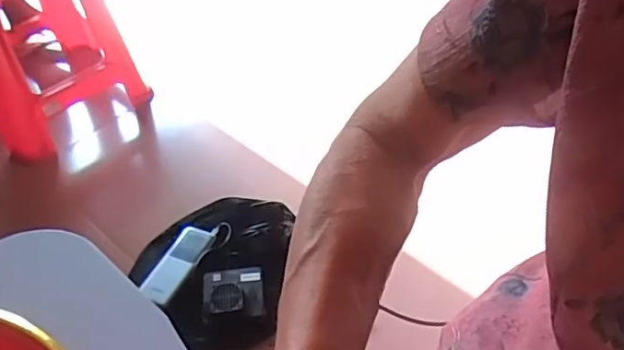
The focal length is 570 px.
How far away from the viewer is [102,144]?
5.813 feet

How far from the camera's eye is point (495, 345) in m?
0.420

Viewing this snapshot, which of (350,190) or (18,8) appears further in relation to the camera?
(18,8)

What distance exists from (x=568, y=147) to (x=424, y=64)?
89 millimetres

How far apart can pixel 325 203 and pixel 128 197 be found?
4.703ft

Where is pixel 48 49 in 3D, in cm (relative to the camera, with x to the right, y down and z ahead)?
(-90.6, -43.2, 194.3)

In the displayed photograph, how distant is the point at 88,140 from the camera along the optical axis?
69.11 inches

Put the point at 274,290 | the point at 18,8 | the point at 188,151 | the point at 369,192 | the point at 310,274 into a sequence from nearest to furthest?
the point at 310,274
the point at 369,192
the point at 274,290
the point at 188,151
the point at 18,8

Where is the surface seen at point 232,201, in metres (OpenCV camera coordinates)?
(-0.118, 0.039, 0.842)

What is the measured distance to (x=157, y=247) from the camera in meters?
0.857

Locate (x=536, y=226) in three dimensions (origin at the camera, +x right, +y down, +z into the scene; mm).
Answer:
(441, 100, 1109)

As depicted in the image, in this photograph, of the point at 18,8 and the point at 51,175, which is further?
the point at 18,8

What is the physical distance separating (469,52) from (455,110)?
3.5 cm

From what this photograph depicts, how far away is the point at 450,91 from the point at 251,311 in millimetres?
509

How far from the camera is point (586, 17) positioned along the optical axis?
21.5 cm

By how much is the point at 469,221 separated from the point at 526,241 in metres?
0.135

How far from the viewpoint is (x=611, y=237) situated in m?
0.247

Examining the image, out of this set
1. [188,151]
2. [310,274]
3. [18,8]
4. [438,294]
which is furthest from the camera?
[18,8]

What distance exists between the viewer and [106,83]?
1617 mm

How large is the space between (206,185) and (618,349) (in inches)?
54.94

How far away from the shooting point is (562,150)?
242mm

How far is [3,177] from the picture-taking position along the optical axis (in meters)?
1.545

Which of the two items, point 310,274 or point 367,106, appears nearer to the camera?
point 310,274
